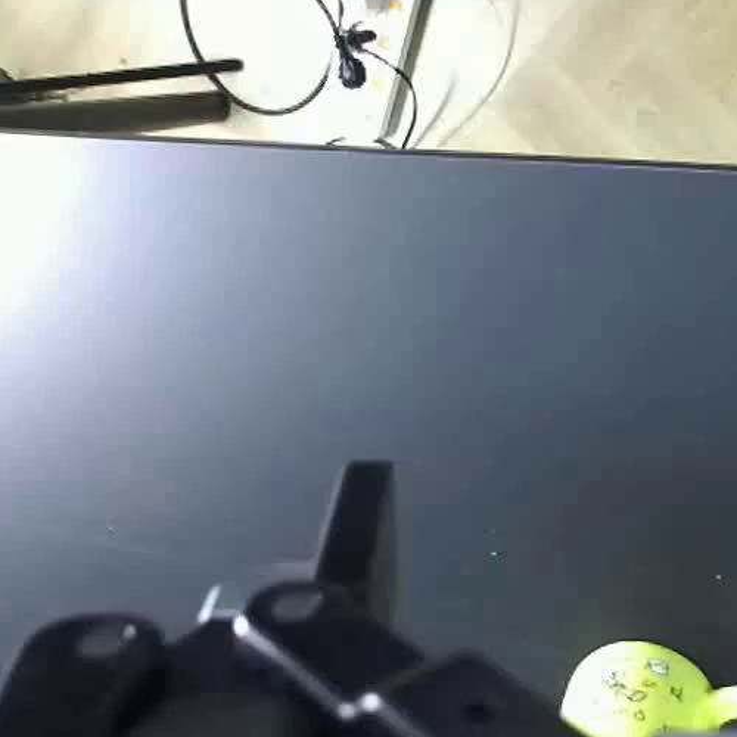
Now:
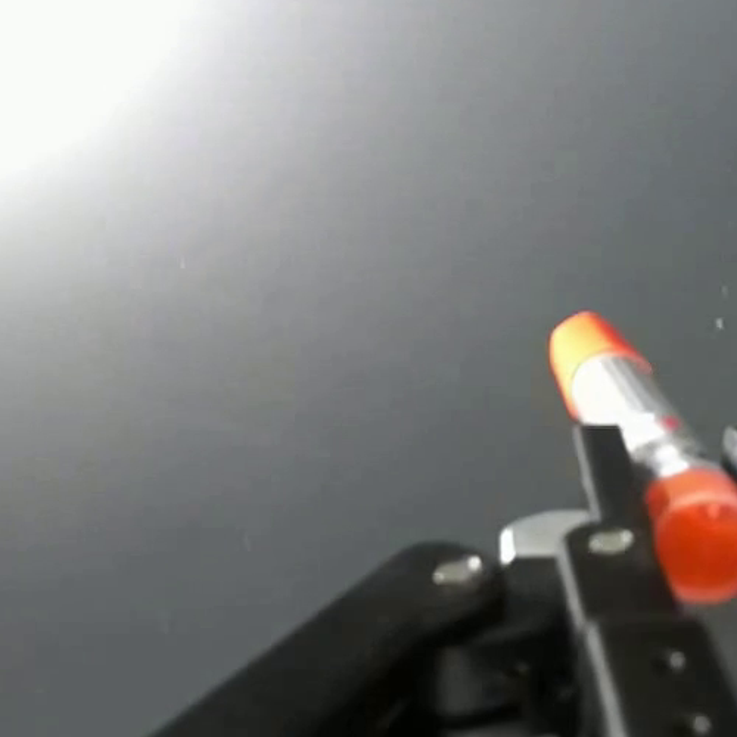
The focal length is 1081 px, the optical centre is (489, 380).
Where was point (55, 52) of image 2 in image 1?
[0, 380]
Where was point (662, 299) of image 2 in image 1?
[454, 535]
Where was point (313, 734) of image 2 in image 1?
on the gripper
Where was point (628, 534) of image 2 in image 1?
on the gripper
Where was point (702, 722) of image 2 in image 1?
on the gripper
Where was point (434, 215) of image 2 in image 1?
[285, 484]
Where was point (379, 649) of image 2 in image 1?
on the gripper
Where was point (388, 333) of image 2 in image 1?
[265, 566]
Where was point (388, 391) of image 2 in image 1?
hidden
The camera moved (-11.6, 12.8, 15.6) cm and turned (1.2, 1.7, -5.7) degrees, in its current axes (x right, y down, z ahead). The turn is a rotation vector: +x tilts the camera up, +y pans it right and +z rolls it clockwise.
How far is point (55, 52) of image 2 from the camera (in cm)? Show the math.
Match in image 1: (0, 380)
Lens distortion: small
Without the rotation = (0, 380) rotated by (-1.2, -1.7, 5.7) degrees = (-38, 352)
Disparity in y = 352 − 52 = 300 px
Pixels from centre = 352 − 380 = -28 px
Depth = (focal length × move down − pixels from centre × move ahead) ÷ disparity = (1081 × 12.8 − (-28) × 15.6) ÷ 300 = (13836.8 − (-436.8)) ÷ 300 = 14273.6 ÷ 300 = 47.6 cm
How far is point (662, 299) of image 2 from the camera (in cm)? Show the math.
Match in image 1: (454, 535)
Lens distortion: small
Without the rotation = (454, 535) rotated by (-1.2, -1.7, 5.7) degrees = (405, 553)
Disparity in x = 405 − 662 = -257 px
Pixels from centre = 405 − 489 = -84 px
Depth = (focal length × move right − pixels from centre × move ahead) ÷ disparity = (1081 × (-11.6) − (-84) × 15.6) ÷ (-257) = (-12539.6 − (-1310.4)) ÷ (-257) = -11229.2 ÷ (-257) = 43.7 cm
